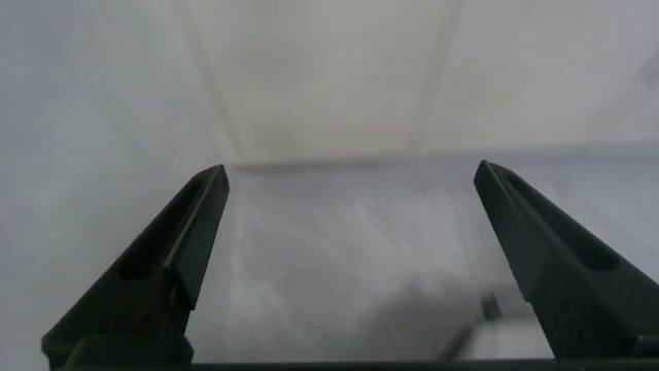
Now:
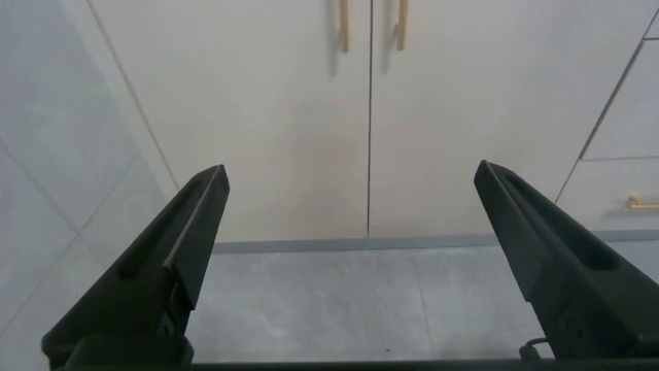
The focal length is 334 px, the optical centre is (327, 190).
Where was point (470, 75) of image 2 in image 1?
out of view
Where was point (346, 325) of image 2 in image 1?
[390, 240]
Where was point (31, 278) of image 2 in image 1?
[136, 227]
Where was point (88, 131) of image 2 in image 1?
[147, 58]
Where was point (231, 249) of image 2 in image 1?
[267, 170]
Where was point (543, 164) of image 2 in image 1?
[606, 91]
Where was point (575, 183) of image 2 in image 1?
[627, 110]
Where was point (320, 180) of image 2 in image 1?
[380, 105]
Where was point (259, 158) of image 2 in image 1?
[321, 82]
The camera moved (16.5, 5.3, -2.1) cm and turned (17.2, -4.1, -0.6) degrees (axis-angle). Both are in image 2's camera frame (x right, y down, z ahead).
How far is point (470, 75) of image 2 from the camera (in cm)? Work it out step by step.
Same point in image 1: out of view, so can't triangulate
Depth ~ 52.4 cm
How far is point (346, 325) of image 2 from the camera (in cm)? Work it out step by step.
Same point in image 1: (390, 240)
Lens distortion: small
Without the rotation = (390, 240) rotated by (-17.2, 4.1, 0.6) degrees = (422, 354)
Shift in x = 422 - 346 = 76 px
Pixels from centre = 422 - 327 = 95 px
Depth = (focal length * move right - pixels from centre * move ahead) / shift = (334 * 16.5 - 95 * (-2.1)) / 76 = (5511 - (-199.5)) / 76 = 5710.5 / 76 = 75.1 cm
